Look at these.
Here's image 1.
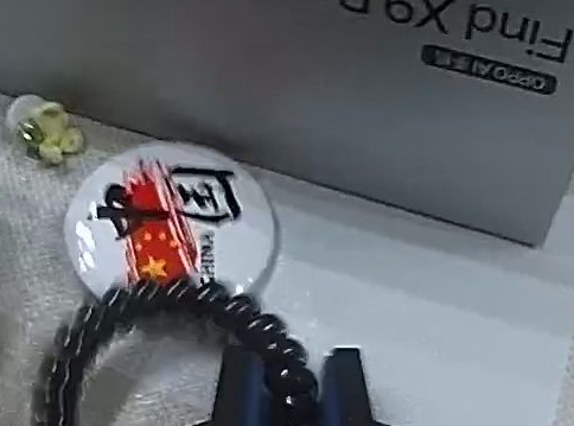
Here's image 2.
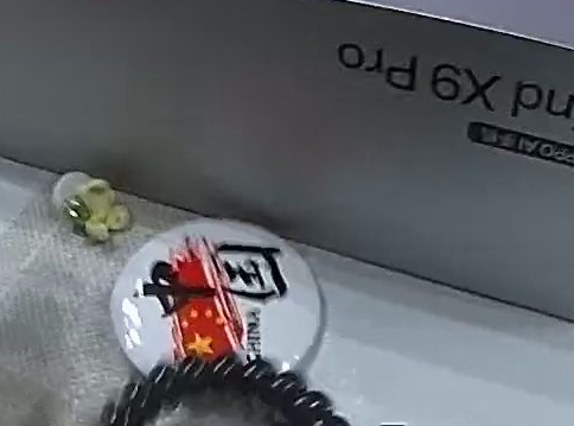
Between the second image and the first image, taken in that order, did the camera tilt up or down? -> Down.
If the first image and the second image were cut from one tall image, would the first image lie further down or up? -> Down.
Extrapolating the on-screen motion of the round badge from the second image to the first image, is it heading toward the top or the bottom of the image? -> The top.
